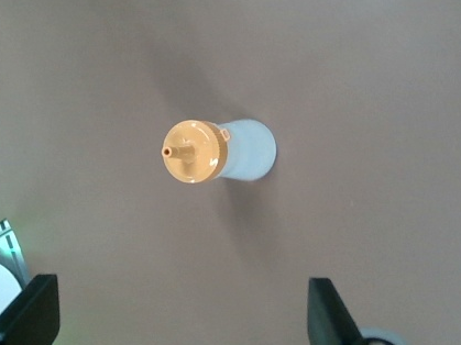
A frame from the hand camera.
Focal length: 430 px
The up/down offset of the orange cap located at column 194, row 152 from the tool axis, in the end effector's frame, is 2 cm up.
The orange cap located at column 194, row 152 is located 19 cm from the end effector's fingertips.
